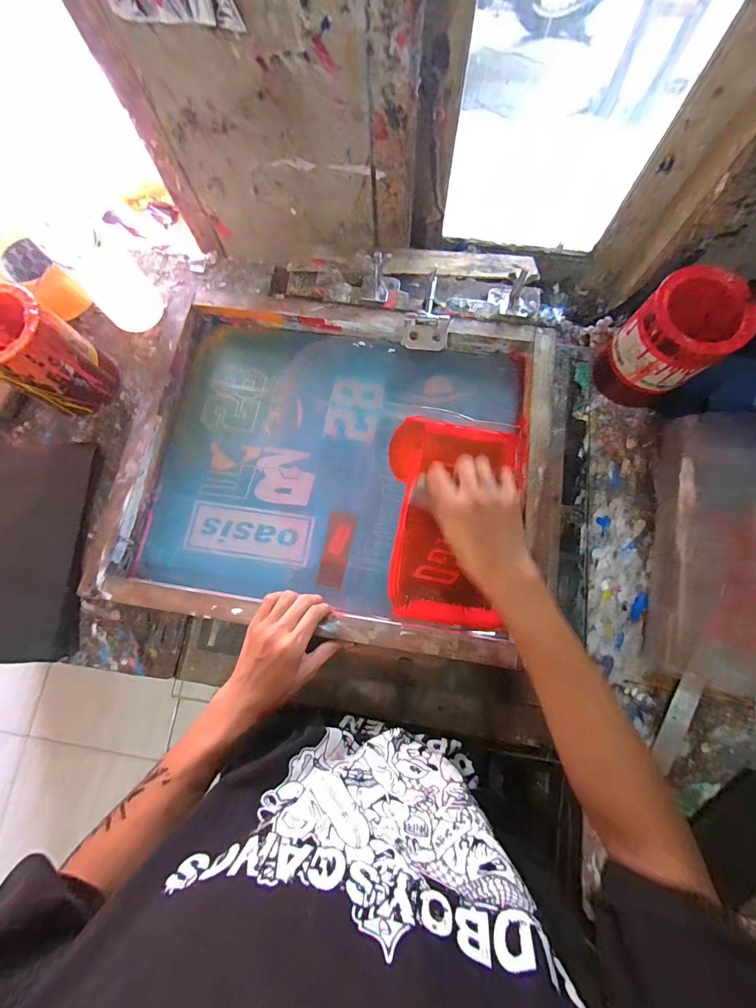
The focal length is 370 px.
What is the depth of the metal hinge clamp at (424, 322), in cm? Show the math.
Endpoints: (435, 271), (416, 350)
Real size ≈ 11.7 cm
Apparent size = sqrt((435 - 416)^2 + (350 - 271)^2) = 81 px
Depth = focal length * real size / apparent size = 370 * 11.7 / 81 = 53.4 cm
